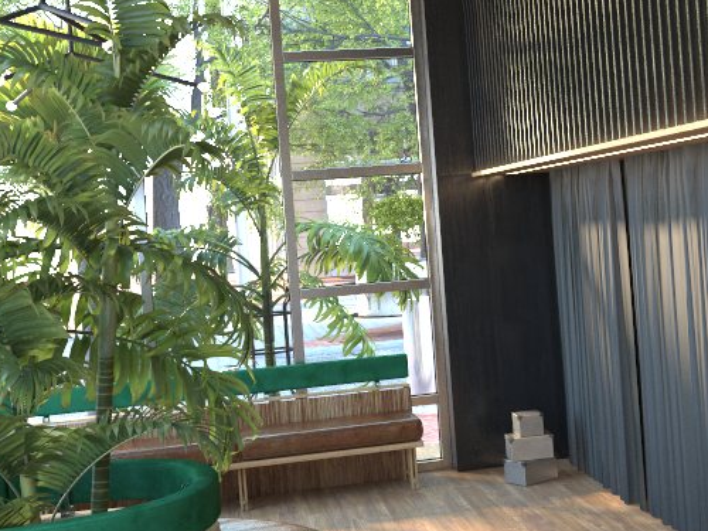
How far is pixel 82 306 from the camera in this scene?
17.9ft

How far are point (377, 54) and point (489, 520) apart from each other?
3.34m

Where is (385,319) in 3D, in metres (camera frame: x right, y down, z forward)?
(0.23, 0.37, 8.87)

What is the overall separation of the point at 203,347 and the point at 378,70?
3.70m

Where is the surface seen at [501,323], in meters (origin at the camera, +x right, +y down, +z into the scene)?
(1.03, 0.41, 8.73)

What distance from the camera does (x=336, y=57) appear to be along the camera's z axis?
28.6 ft

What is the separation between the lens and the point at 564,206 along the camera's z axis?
27.1 ft

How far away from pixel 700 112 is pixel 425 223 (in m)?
4.26

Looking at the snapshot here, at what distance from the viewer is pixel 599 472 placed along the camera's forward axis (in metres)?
7.89

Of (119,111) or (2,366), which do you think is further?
(119,111)

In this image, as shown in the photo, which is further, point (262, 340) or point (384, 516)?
point (262, 340)

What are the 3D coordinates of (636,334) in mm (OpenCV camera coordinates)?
(1606, 399, 7050)

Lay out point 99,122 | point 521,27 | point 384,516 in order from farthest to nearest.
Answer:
point 384,516, point 521,27, point 99,122

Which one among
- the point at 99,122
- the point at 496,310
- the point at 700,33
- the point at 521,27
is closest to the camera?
the point at 700,33

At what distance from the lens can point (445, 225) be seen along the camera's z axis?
8668mm

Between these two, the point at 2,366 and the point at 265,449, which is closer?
the point at 2,366

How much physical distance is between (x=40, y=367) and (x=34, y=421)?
13.8 ft

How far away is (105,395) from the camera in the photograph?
521cm

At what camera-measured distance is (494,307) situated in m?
8.72

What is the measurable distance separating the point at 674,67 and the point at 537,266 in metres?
3.98

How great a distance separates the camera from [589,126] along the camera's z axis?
606 centimetres

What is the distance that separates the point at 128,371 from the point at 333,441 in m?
2.65

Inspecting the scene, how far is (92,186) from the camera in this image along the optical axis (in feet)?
17.1
